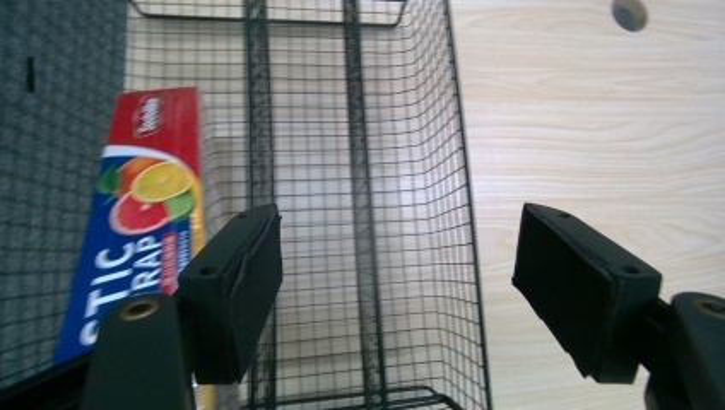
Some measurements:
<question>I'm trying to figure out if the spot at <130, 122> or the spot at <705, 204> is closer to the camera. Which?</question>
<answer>The spot at <130, 122>.</answer>
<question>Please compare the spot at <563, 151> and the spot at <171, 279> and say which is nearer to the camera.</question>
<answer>The spot at <171, 279>.</answer>
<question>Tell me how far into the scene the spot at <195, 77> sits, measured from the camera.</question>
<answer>34.3 centimeters.</answer>
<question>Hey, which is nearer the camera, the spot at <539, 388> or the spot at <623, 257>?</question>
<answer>The spot at <623, 257>.</answer>
